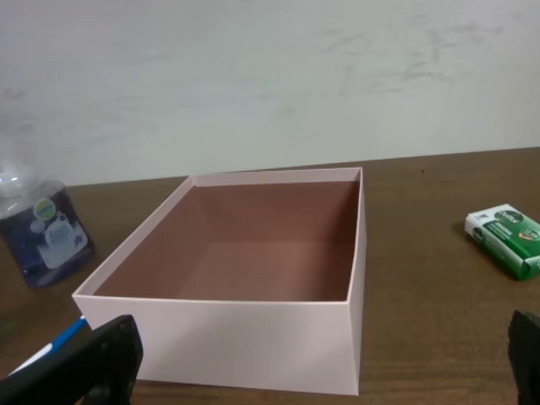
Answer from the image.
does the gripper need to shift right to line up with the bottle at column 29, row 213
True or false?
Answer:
False.
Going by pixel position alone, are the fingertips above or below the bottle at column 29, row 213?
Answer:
Below.
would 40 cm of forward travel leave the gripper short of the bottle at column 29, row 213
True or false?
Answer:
False.
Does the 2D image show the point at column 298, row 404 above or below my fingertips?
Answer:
Below.
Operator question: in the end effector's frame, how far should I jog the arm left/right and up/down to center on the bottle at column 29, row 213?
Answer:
Left 31.1 cm / down 10.3 cm.
